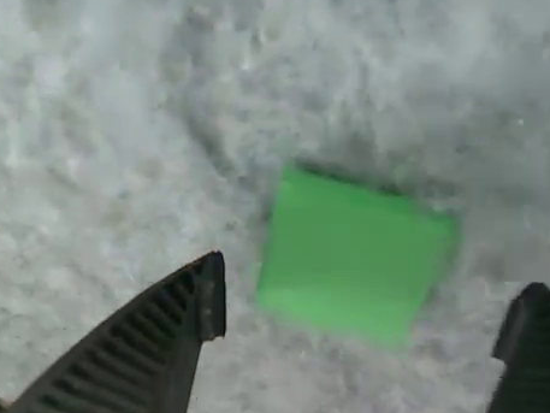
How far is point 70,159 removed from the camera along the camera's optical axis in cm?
12.3

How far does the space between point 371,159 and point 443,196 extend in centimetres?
1.7

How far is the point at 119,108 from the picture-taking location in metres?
0.112

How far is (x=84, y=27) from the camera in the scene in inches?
4.01

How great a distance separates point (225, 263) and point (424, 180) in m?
0.053

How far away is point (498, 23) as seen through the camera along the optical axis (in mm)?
92

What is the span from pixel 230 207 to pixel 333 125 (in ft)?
0.106

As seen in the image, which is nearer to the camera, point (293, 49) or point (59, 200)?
point (293, 49)

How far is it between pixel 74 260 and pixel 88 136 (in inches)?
1.64

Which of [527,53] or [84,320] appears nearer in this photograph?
[527,53]

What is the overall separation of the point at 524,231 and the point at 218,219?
0.066m

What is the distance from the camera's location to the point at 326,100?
105mm

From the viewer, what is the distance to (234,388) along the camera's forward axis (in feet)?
0.562

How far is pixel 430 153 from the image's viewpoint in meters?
0.109

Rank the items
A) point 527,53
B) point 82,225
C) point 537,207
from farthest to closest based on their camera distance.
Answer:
point 82,225 > point 537,207 > point 527,53

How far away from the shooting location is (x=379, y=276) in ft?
0.386

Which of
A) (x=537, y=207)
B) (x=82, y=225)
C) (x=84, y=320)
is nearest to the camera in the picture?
(x=537, y=207)

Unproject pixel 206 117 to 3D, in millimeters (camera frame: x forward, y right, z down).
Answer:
(111, -14, -18)

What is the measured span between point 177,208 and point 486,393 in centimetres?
9.8

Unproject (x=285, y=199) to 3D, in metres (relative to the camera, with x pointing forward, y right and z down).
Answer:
(0.110, 0.002, -0.001)

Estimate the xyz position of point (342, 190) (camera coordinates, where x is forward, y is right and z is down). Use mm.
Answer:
(110, 13, -3)

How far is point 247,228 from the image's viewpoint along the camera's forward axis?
0.128 meters
